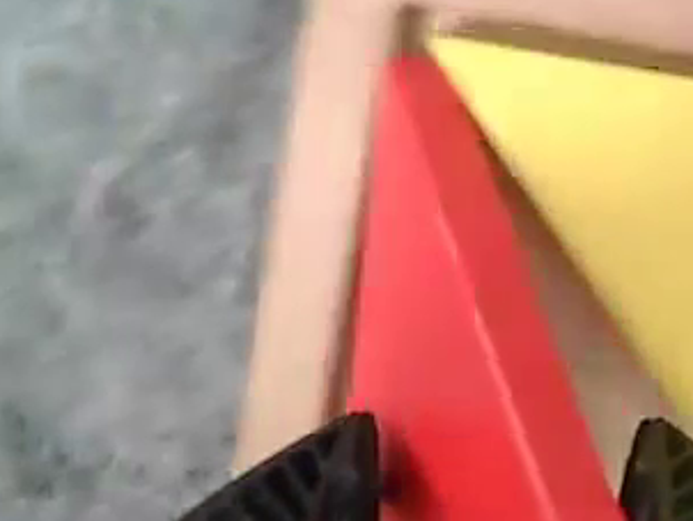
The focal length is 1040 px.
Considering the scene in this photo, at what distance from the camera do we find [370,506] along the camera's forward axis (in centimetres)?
11.6

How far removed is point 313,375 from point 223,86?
1.60 inches

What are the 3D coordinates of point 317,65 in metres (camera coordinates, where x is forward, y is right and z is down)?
(0.129, -0.003, -0.024)

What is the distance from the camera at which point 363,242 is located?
5.28 inches

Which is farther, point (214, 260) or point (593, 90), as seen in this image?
point (214, 260)

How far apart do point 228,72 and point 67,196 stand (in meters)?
0.030

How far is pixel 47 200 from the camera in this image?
5.96 inches

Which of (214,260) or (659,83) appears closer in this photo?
(659,83)

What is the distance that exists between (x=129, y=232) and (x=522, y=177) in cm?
5.7

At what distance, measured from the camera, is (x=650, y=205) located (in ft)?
0.400

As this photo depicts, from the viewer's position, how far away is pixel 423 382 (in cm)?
12.4

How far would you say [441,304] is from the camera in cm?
12.0

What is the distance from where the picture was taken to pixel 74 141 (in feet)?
0.488

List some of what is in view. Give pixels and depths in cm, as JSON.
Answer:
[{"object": "square wooden tray", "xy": [306, 228], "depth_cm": 13.3}, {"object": "red triangle", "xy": [450, 402], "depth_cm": 11.9}]

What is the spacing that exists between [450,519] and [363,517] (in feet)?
0.039

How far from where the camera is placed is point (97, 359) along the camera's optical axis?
154mm

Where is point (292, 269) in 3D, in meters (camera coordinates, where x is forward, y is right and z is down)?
(0.135, -0.007, 0.001)

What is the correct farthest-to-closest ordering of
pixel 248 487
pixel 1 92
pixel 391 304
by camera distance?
pixel 1 92 → pixel 391 304 → pixel 248 487
